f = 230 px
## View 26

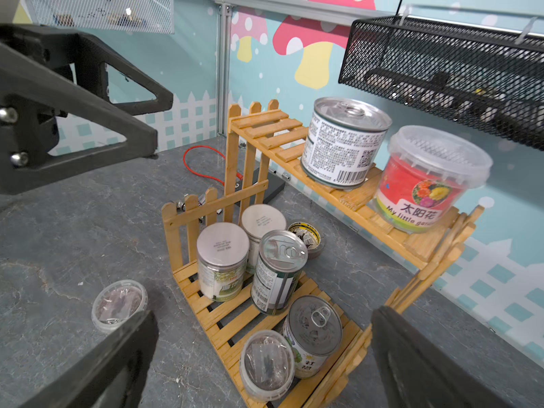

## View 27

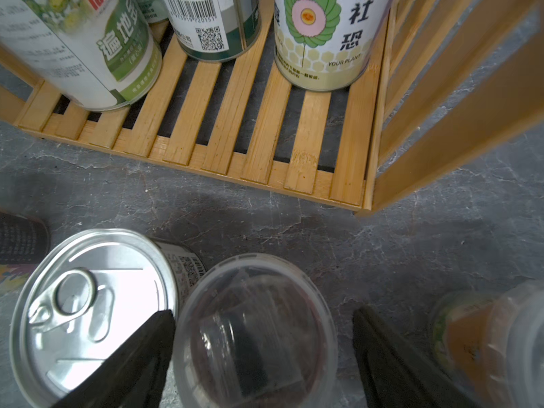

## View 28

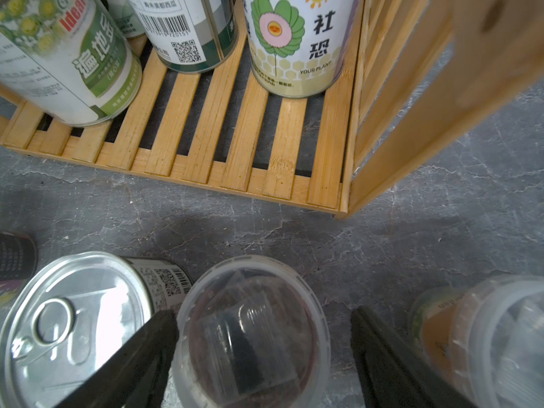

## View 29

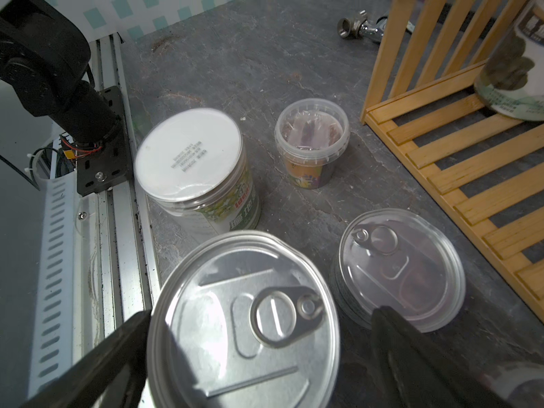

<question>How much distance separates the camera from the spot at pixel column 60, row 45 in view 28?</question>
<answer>12.6 cm</answer>
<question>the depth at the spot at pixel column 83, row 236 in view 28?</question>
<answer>18.1 cm</answer>
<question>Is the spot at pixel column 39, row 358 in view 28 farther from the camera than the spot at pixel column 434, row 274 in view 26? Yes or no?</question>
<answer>no</answer>
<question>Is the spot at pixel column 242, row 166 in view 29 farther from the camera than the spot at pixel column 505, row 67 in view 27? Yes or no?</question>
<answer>yes</answer>
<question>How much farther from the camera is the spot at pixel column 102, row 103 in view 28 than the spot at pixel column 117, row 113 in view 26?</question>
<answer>4.1 cm</answer>
